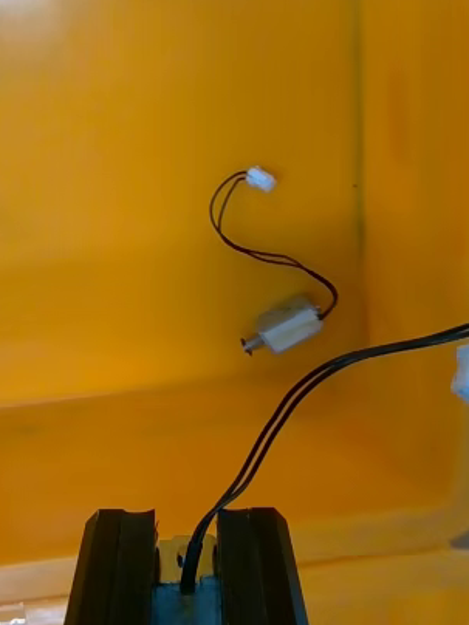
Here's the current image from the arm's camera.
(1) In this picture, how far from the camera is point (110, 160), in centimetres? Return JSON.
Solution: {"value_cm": 18.3}
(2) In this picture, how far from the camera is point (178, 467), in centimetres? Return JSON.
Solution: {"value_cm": 19.7}
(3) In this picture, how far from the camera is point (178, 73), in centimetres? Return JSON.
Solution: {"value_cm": 17.3}
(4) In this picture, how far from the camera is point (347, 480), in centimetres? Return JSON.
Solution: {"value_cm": 18.7}
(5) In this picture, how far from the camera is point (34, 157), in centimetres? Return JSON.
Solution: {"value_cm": 18.0}
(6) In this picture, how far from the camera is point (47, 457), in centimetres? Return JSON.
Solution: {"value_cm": 20.6}
